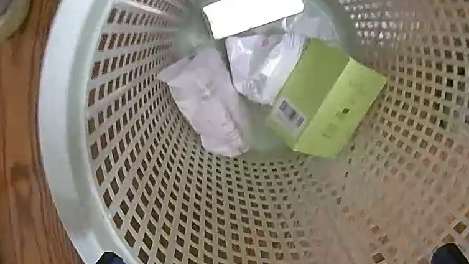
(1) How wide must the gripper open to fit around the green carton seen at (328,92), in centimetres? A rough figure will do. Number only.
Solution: 7
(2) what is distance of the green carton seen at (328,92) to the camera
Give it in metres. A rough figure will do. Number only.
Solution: 0.28
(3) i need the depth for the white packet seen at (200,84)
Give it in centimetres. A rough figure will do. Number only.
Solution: 26
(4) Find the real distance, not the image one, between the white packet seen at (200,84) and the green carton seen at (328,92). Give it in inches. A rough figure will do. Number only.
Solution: 4
